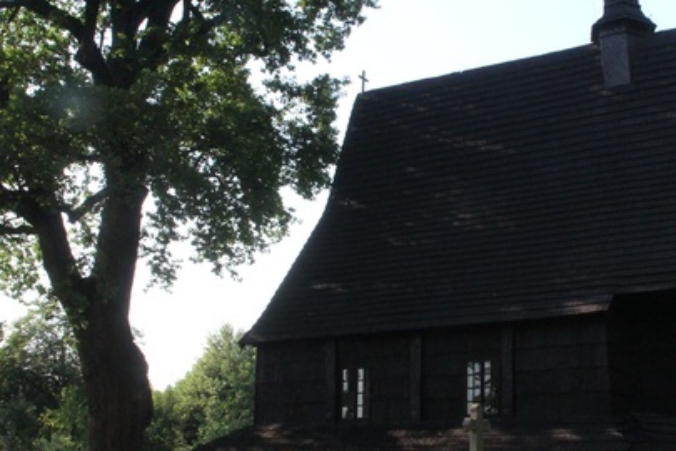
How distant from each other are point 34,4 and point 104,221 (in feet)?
15.7

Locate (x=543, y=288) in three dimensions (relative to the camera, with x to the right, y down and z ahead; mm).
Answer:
(3828, 1164, 19459)

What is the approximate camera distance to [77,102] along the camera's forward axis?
806 inches

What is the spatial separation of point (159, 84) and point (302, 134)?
4.19m

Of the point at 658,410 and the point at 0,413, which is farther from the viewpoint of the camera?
the point at 0,413

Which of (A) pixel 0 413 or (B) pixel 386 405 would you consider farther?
(A) pixel 0 413

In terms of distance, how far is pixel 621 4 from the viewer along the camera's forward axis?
2285 cm

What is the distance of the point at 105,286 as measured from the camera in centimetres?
2179

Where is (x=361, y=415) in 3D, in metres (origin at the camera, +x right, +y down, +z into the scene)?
(0.48, 3.91, 21.68)

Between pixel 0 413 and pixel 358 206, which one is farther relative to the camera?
pixel 0 413

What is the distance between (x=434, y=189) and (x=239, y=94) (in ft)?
15.2

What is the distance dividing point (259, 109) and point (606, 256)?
8025 millimetres

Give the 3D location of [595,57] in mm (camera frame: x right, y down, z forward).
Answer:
(5667, -3708, 23107)

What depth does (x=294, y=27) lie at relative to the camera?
76.2 ft

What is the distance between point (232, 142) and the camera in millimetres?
21951

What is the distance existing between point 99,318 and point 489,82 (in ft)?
33.3

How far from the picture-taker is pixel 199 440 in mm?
55534

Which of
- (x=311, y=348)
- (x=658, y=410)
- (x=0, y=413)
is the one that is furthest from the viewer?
(x=0, y=413)

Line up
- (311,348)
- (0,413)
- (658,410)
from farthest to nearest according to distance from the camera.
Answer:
(0,413), (311,348), (658,410)

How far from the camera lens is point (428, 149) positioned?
24167 millimetres

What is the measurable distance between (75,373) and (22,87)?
135 ft

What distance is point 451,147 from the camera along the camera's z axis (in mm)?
23776

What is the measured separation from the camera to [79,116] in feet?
67.2
